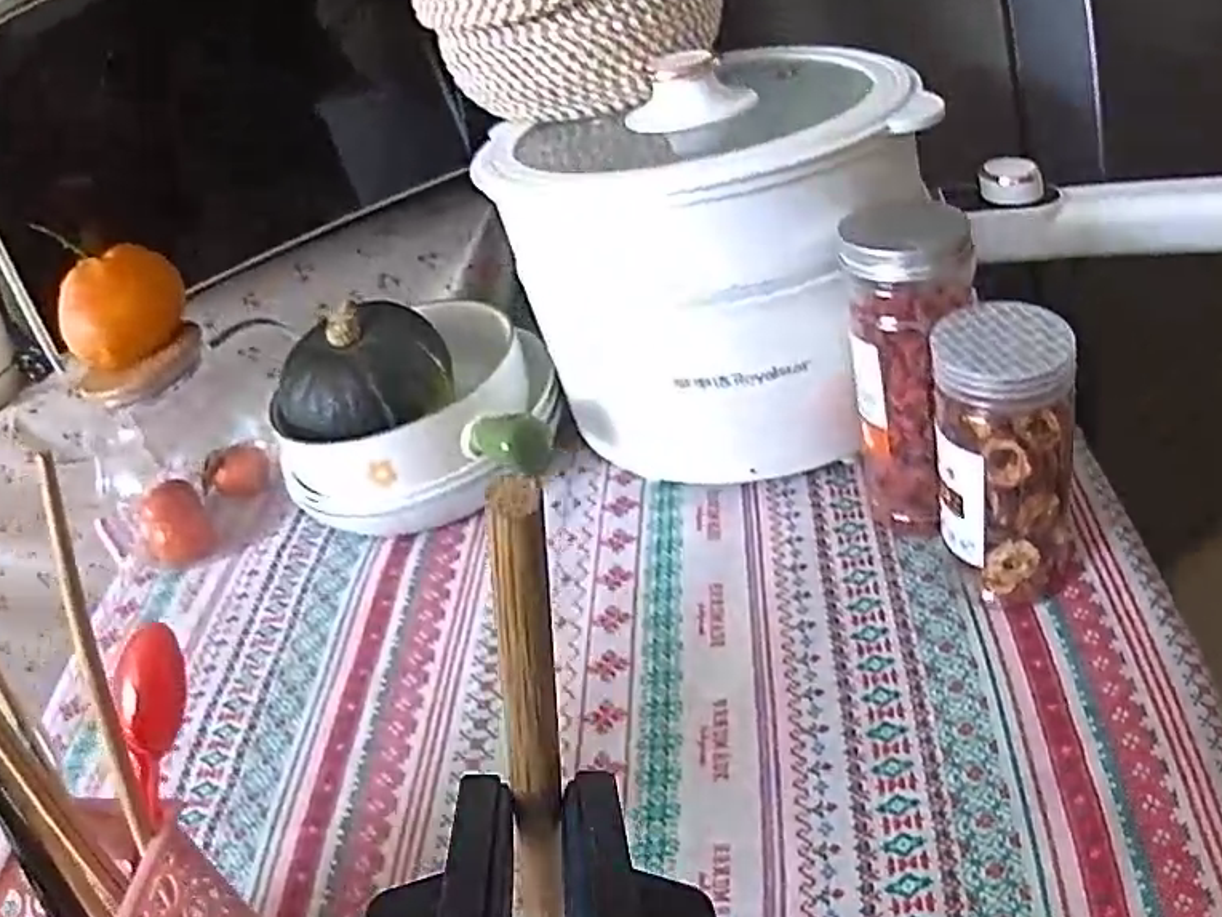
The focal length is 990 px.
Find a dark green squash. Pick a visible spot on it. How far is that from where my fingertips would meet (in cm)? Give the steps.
Where the fingertips would meet: at (551, 823), depth ~ 12.9 cm
Dark green squash: at (371, 368), depth ~ 52.1 cm
Forward = object depth - fingertip depth = 52.1 - 12.9 = 39.2 cm
Right of the fingertips ~ -9.4 cm
Down from the fingertips ~ -13.5 cm
Total distance = sqrt(forward**2 + right**2 + down**2) = sqrt(39.2**2 + (-9.4)**2 + (-13.5)**2) = 42.5 cm
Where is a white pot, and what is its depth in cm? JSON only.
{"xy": [674, 237], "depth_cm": 40.7}
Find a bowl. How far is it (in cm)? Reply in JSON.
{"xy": [354, 476], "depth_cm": 51.6}
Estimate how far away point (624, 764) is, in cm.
39.4
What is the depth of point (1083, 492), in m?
0.428
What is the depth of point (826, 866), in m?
0.329
